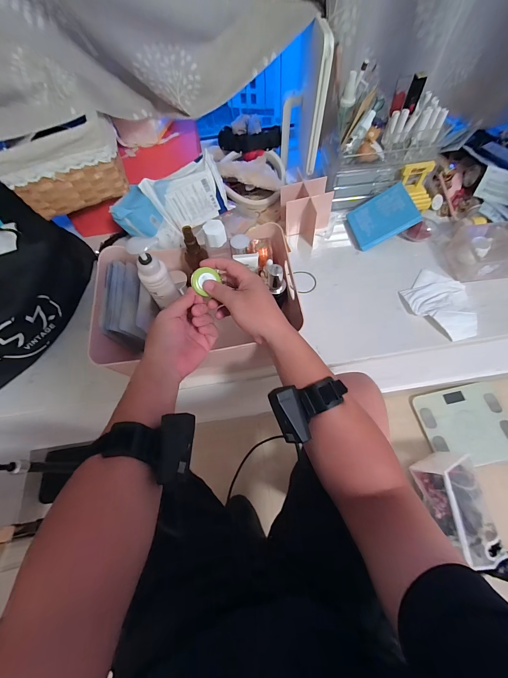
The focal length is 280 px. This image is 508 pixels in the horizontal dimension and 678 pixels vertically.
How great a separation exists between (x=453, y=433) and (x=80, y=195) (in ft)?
4.299

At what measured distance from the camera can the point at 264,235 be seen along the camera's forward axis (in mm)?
535

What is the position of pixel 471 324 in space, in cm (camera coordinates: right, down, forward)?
(41.4, -2.8, 54.2)

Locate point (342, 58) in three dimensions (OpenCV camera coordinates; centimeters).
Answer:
(17.3, -54.7, 55.5)

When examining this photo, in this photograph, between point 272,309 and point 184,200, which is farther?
point 184,200

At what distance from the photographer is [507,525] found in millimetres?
925

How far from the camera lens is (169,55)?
0.525m

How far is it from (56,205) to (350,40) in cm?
64.6

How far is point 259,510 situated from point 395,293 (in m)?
0.780

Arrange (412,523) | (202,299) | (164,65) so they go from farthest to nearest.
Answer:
(164,65) > (202,299) > (412,523)

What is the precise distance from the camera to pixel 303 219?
633 millimetres

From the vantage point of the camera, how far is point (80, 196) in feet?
1.849

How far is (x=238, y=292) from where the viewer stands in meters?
0.377

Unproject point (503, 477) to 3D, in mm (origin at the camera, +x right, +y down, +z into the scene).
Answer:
(840, 465, 956)

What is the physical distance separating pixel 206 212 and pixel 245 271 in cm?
34.0

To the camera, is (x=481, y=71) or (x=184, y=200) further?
(x=481, y=71)

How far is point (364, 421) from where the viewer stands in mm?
353

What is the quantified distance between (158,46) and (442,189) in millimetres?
687

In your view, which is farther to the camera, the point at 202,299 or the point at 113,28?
the point at 113,28

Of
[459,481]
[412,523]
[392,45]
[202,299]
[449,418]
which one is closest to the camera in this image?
[412,523]

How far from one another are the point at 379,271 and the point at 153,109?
2.046 ft

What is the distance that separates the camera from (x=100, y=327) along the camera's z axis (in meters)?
0.466

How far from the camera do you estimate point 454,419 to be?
1.034m
